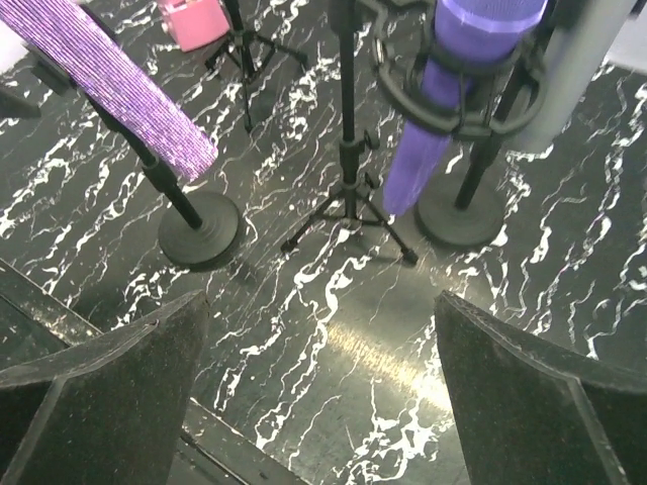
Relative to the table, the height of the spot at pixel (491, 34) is 0.325 metres.
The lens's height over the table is 0.450 metres.
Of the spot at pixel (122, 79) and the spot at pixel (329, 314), the spot at pixel (329, 314) is lower.
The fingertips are 0.307 metres off the table.
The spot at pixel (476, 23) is 0.329 metres above the table.
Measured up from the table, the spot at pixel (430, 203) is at 0.016 metres.
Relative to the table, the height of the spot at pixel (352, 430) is 0.000 metres.
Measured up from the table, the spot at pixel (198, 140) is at 0.211 metres.
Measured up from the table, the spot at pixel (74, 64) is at 0.284 metres.
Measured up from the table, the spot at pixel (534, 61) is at 0.288 metres.
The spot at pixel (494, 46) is 0.318 metres above the table.
